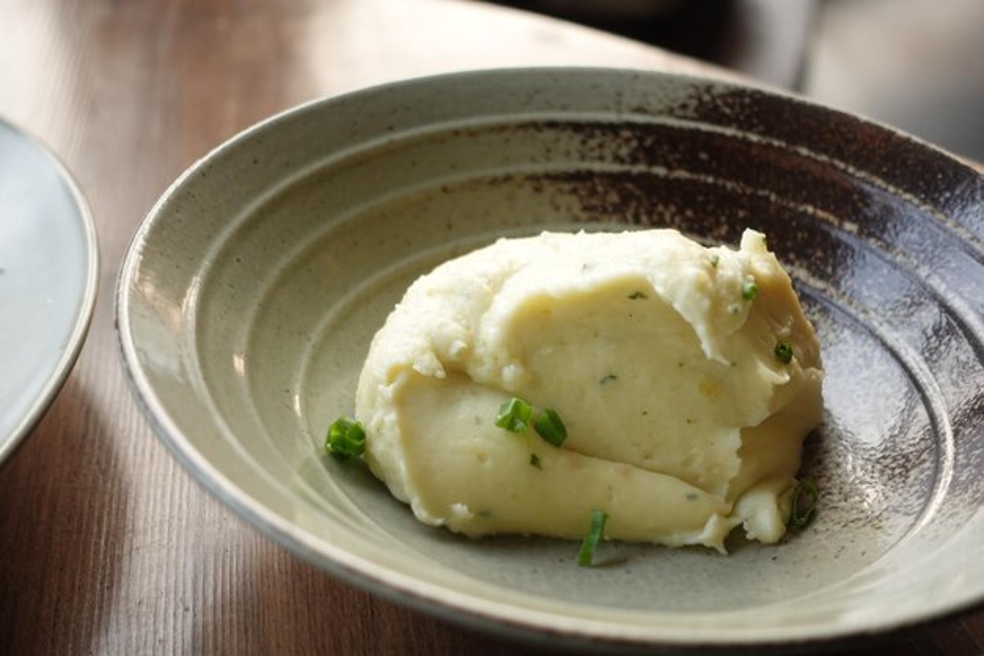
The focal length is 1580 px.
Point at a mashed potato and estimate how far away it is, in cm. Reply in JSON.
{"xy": [610, 381], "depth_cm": 34.5}
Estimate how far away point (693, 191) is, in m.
0.430
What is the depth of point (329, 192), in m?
0.407
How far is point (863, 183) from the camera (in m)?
0.413
